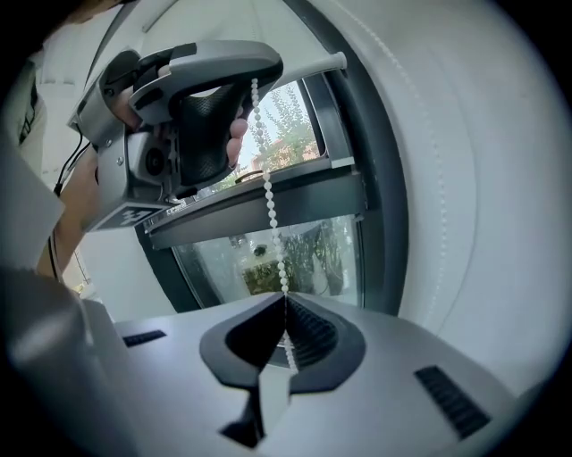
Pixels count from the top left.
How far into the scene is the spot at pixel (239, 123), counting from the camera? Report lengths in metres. It's about 0.084 m away.
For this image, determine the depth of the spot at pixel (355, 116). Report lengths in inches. 5.2 in, roughly.
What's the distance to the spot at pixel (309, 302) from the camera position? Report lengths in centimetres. It's 8.4 cm away.
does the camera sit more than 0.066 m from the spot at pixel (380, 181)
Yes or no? Yes
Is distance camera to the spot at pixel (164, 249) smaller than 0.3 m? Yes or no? No
